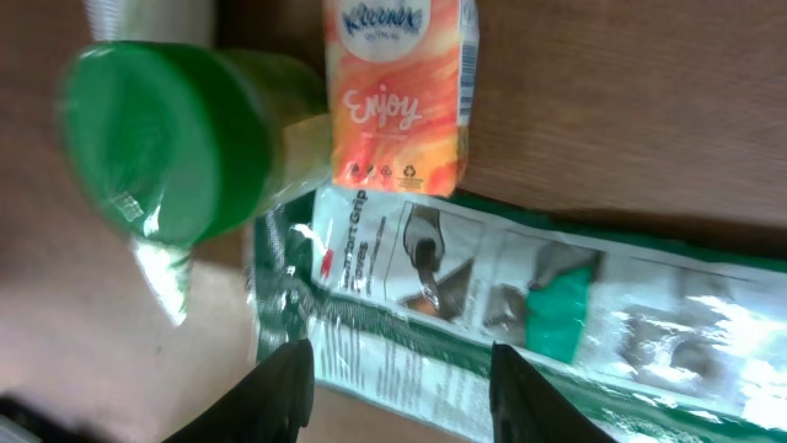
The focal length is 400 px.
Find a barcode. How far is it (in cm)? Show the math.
Position in the image: (469, 48)
Opposite edges: (466, 116), (470, 44)
Span in the image = √((470 - 466)² + (116 - 44)²) = 72 px
Actual span ≈ 2.6 cm
Distance from the camera = focal length × actual span / span in the image = 400 × 2.6 / 72 = 14.4 cm
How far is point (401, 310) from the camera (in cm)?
19.4
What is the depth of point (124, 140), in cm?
12.9
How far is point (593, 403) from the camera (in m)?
0.168
